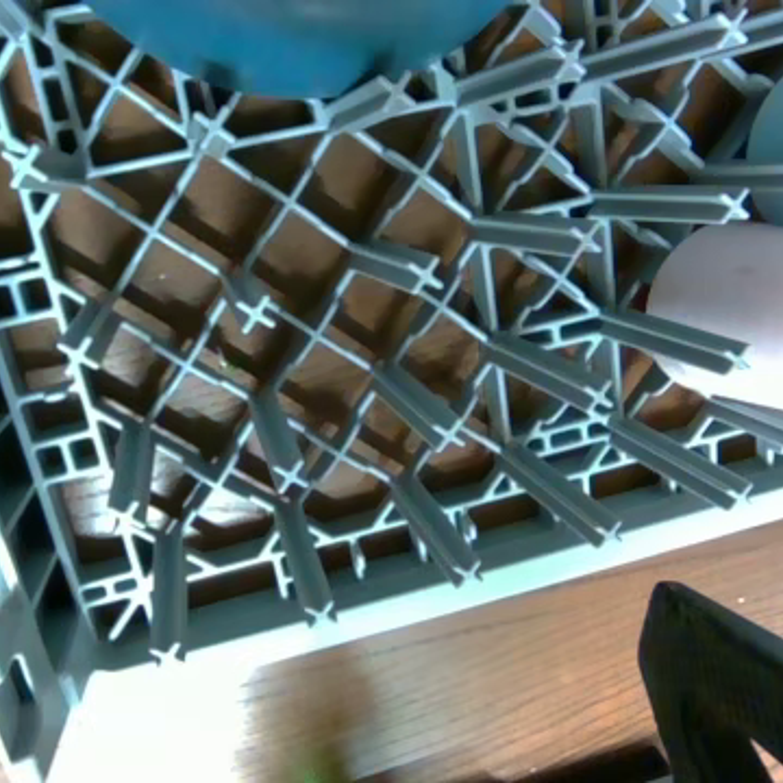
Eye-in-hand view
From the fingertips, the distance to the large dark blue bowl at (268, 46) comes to 7 in.
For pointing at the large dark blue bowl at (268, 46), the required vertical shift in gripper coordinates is up.
